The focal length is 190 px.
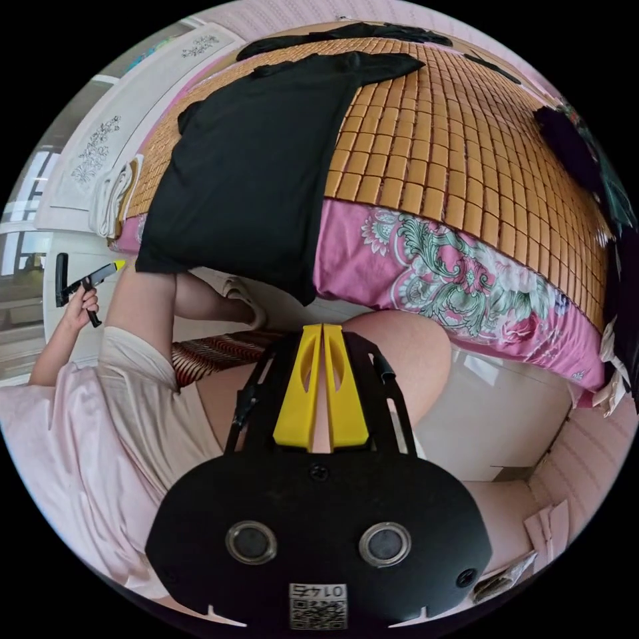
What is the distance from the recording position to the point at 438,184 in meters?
0.157

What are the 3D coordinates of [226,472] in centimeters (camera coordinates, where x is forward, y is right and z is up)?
(4.1, -2.8, -4.3)

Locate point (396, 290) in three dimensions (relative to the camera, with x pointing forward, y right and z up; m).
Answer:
(0.202, 0.086, 0.041)

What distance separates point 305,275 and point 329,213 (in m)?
0.083

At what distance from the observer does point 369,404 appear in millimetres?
69

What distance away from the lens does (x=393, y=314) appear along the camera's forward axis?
0.207 metres

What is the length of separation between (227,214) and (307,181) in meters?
0.134

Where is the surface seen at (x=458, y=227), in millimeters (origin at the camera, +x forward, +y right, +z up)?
(159, 154, 111)

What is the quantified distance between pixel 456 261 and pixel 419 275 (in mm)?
49

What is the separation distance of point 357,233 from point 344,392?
0.185 metres

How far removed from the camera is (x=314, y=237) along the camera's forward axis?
0.689 feet

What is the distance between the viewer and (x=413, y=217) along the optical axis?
0.176 metres

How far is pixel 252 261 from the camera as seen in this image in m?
0.264

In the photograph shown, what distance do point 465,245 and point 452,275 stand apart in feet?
0.132

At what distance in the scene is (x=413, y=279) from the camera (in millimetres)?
190

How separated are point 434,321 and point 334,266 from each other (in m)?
0.138

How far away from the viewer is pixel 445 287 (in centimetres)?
18.1

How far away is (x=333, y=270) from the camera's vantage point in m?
0.222
